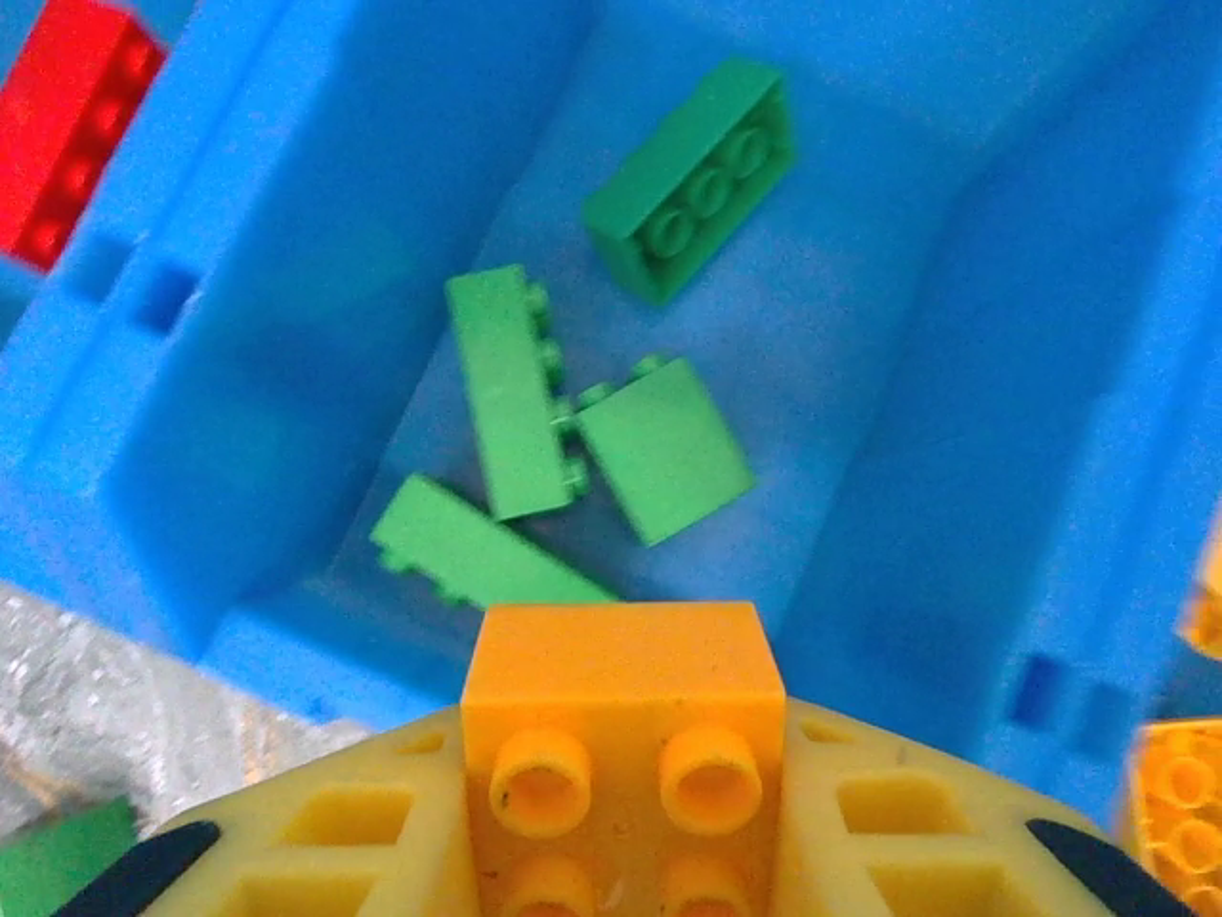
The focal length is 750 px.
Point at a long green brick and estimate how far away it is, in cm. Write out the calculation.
Location: (430, 533)
Edges: (471, 603), (515, 534)
Span in the image = sqrt((515 - 471)**2 + (603 - 534)**2) = 82 px
True span ~ 2.0 cm
Depth = focal length * true span / span in the image = 750 * 2.0 / 82 = 18.3 cm
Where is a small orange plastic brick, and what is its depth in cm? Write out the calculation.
Location: (625, 725)
Edges: (466, 760), (779, 760)
Span in the image = 779 - 466 = 313 px
True span ~ 3.1 cm
Depth = focal length * true span / span in the image = 750 * 3.1 / 313 = 7.4 cm
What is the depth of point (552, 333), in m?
0.222
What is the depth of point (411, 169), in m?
0.160
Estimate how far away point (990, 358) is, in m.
0.162
